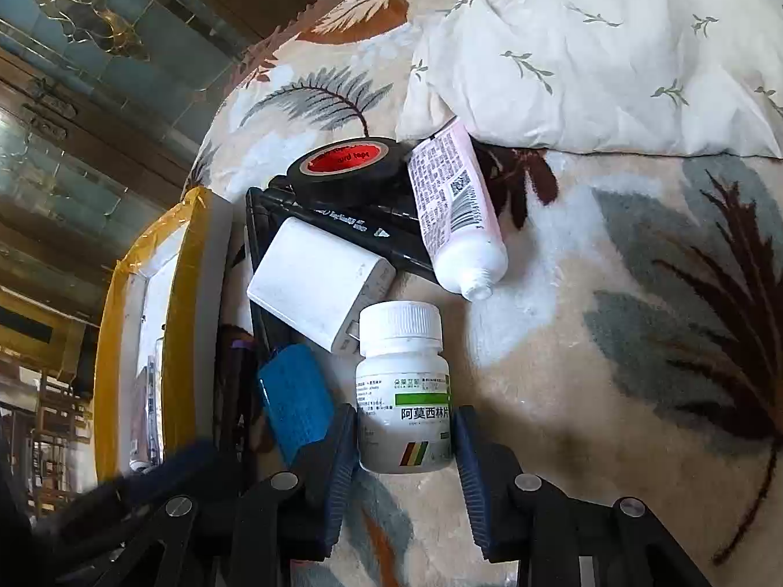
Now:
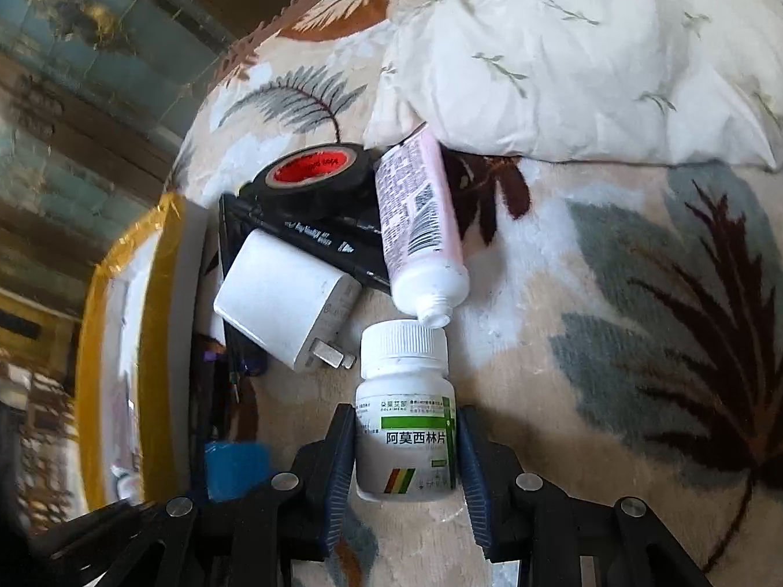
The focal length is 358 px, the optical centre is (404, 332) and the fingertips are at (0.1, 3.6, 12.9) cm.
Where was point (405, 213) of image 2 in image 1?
[442, 198]
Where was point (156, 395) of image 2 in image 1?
[179, 386]
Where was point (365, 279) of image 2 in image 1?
[401, 263]
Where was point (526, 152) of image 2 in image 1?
[552, 144]
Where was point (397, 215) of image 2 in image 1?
[434, 200]
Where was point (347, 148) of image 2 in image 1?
[378, 142]
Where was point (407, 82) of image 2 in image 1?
[439, 78]
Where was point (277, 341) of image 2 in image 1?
[314, 324]
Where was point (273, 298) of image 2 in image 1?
[309, 282]
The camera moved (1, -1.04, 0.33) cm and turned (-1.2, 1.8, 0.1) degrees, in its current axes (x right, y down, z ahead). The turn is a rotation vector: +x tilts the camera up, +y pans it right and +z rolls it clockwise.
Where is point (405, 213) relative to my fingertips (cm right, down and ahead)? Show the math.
Same point in image 1: (442, 198)
Lens distortion: too large to triangulate
Depth: about 12.7 cm
Right of the camera: about 0.0 cm
Down from the camera: about -4.4 cm
Offset = (right, down, depth) - fingertips = (0.0, -4.4, 12.7) - (0.1, 3.6, 12.9) = (-0.1, -8.0, -0.2) cm
Between the fingers? no
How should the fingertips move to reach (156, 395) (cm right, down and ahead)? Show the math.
Same point in image 1: (179, 386)
Lens distortion: too large to triangulate
Depth: about 17.0 cm
Right of the camera: about -14.5 cm
Down from the camera: about 3.7 cm
Offset = (right, down, depth) - fingertips = (-14.5, 3.7, 17.0) - (0.1, 3.6, 12.9) = (-14.6, 0.1, 4.1) cm
Between the fingers? no
